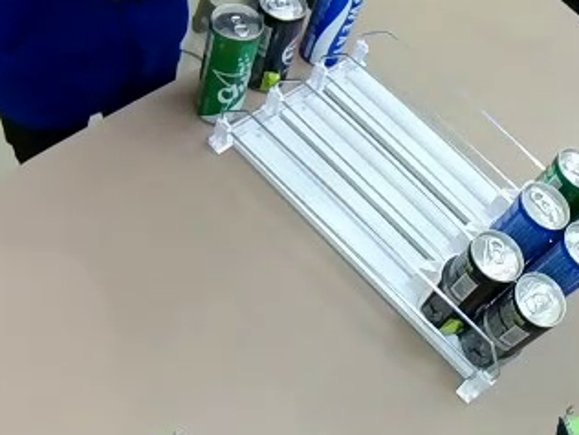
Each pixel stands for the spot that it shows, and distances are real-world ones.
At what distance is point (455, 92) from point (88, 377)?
0.57 meters

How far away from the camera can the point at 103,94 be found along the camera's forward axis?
0.92 m

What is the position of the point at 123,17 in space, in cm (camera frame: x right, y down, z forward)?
(-21.8, -26.2, 82.7)

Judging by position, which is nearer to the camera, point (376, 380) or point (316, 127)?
point (376, 380)

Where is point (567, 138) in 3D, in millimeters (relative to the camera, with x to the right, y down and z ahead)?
(381, -112, 856)

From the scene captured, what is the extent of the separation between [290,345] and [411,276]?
15.0 centimetres

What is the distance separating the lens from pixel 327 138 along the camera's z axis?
73.6 centimetres

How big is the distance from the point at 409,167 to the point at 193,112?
249 millimetres

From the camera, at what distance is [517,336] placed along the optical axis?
557 mm

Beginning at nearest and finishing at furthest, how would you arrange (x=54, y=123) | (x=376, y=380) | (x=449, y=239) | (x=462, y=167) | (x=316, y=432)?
1. (x=316, y=432)
2. (x=376, y=380)
3. (x=449, y=239)
4. (x=462, y=167)
5. (x=54, y=123)

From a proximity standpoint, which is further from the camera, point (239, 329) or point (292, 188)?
point (292, 188)

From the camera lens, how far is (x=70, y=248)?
0.60 meters

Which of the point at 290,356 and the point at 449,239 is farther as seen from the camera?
the point at 449,239

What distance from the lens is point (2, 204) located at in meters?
0.61

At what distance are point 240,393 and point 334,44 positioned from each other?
0.42 meters

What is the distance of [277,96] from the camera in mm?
733

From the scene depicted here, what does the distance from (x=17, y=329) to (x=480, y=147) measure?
0.57m

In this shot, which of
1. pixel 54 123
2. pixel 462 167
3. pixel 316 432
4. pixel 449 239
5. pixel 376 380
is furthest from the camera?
pixel 54 123

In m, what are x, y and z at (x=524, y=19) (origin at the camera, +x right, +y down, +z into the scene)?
(0.371, -0.320, 0.983)

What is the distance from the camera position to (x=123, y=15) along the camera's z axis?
0.82m

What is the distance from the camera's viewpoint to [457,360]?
629 mm

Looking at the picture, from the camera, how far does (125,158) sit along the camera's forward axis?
666 millimetres

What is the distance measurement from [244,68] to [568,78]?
544 mm
